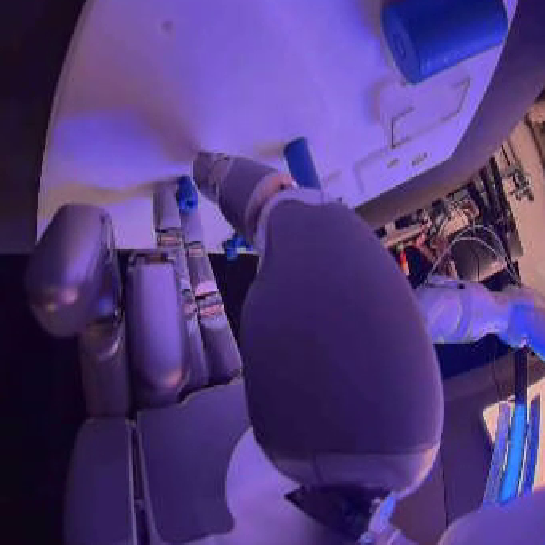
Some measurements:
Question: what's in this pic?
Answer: A close-up of a grey robotic hand in front of a pale surface with some blue objects on it, all under purple light.

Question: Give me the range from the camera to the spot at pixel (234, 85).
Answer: 8.0 cm

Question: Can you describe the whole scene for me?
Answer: A grey robotic hand with jointed fingers fills the foreground, seen from close up under purple-tinted light. Beyond it is a pale surface with a few blue objects, including a cylinder near the top. Cluttered equipment and cables are visible off to the right.

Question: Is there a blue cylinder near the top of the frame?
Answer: Yes, toward the top right.

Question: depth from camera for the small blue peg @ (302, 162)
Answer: 11.5 cm

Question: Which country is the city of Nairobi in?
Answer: Nairobi is in Kenya.

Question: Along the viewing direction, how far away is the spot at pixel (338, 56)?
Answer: 8.0 cm

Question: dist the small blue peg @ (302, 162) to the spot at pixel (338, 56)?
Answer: 5.0 cm

